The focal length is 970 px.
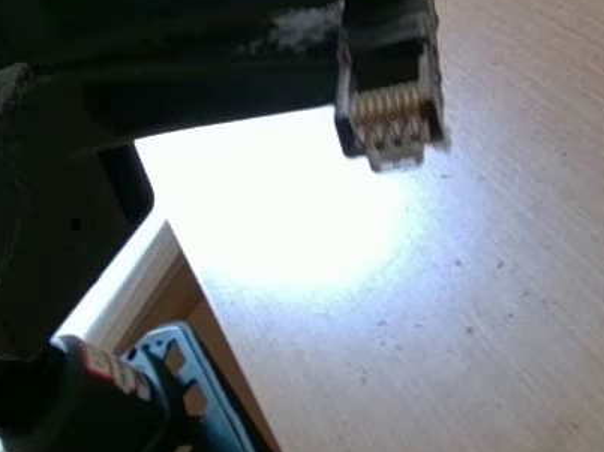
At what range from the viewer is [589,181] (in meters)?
0.47

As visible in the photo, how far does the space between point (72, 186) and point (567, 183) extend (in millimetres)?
341

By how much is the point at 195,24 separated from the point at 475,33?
470 millimetres

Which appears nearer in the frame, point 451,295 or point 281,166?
point 451,295

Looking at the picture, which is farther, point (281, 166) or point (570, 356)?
point (281, 166)

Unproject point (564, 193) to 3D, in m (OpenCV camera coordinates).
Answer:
(0.130, -0.016, 0.482)

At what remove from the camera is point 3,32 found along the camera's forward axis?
152 mm

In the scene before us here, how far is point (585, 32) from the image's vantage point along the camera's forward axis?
0.51 metres

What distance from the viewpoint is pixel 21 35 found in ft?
0.50

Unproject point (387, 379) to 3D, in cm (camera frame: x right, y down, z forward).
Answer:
(4.6, 8.0, 52.9)

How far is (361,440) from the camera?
20.64 inches

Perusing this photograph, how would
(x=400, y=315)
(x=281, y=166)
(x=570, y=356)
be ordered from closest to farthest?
(x=570, y=356)
(x=400, y=315)
(x=281, y=166)

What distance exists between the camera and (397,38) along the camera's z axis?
127 millimetres

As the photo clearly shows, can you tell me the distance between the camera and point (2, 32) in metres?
0.15

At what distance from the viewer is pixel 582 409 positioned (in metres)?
0.43

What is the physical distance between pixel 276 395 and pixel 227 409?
67 mm

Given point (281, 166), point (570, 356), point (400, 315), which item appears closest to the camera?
point (570, 356)

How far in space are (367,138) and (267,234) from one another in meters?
0.56

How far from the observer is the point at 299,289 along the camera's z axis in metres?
0.62

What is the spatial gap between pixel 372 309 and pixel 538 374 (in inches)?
5.12

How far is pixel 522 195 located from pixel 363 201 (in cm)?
12.9

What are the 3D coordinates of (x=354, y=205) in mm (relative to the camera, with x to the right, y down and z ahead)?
(34, -14, 616)

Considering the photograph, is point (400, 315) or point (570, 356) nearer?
point (570, 356)
